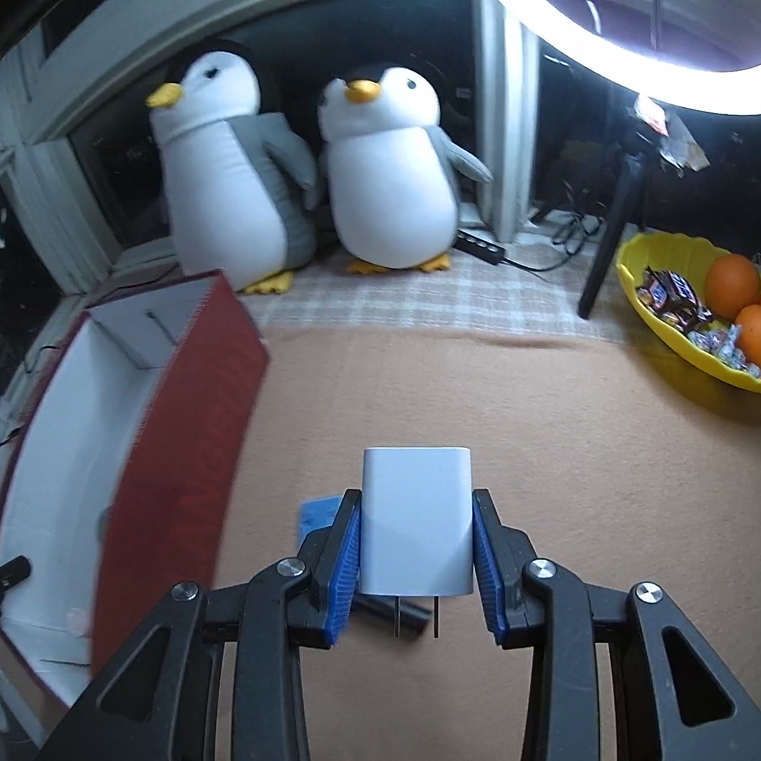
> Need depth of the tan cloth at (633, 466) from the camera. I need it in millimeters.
222
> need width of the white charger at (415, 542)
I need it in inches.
1.3
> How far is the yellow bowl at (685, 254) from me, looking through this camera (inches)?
11.8
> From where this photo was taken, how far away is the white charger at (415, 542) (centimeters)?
9.8
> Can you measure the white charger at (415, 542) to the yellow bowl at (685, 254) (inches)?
16.7
